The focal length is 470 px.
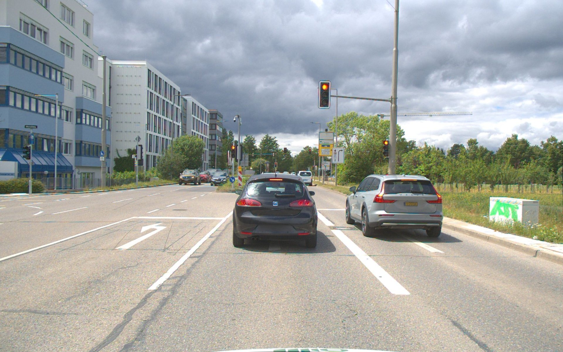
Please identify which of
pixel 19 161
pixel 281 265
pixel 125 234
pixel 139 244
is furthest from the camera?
pixel 19 161

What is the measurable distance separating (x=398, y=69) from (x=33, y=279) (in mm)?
22424

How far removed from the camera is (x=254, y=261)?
8.25 m

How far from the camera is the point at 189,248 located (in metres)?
9.37

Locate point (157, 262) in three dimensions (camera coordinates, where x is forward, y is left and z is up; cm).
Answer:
(791, 214, -143)

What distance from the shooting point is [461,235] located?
1182 cm

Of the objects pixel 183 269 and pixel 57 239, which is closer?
pixel 183 269

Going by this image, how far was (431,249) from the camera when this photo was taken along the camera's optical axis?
9597mm

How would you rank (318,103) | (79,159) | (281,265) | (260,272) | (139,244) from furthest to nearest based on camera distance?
(79,159) > (318,103) > (139,244) > (281,265) > (260,272)

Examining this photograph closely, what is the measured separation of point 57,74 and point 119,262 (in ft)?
164

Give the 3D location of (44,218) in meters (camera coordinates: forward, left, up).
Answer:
(15.54, 7.93, -1.41)

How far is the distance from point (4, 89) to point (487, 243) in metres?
44.7

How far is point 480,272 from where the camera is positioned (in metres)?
7.41

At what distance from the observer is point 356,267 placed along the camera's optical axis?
7.71m

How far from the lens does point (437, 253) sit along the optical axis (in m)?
9.15

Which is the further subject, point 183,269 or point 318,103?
point 318,103

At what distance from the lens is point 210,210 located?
731 inches

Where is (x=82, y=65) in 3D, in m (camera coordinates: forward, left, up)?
(59.02, 25.38, 12.78)

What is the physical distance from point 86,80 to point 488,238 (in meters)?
58.9

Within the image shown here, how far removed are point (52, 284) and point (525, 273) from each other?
6.93m

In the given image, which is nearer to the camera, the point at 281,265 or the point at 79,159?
the point at 281,265

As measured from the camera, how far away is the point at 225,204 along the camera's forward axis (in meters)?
22.1

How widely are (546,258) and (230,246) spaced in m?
5.97
